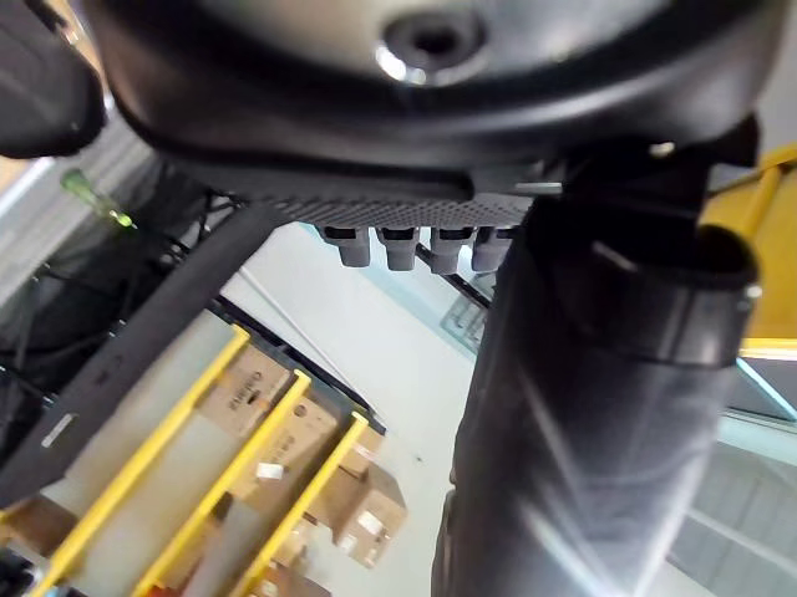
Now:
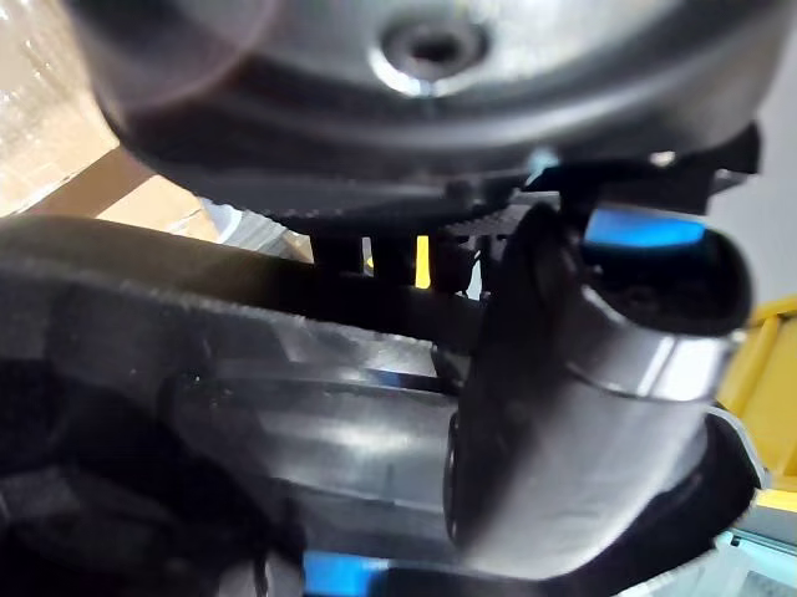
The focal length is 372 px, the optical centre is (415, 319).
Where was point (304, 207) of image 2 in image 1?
on the gripper
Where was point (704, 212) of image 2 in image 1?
on the gripper
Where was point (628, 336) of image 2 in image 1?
moved
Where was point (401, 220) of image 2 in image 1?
on the gripper
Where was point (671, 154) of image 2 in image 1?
on the gripper
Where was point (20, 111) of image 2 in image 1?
out of view
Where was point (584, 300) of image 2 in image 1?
on the gripper
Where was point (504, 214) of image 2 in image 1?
on the gripper
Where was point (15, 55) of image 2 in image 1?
out of view
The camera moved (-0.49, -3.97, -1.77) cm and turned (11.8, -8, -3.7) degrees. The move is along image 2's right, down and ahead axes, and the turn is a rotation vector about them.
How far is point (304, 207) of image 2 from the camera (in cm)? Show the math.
Same point in image 1: it moves with the camera, so can't triangulate
Depth: about 6.3 cm
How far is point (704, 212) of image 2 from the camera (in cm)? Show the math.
Same point in image 1: it moves with the camera, so can't triangulate
Depth: about 5.2 cm
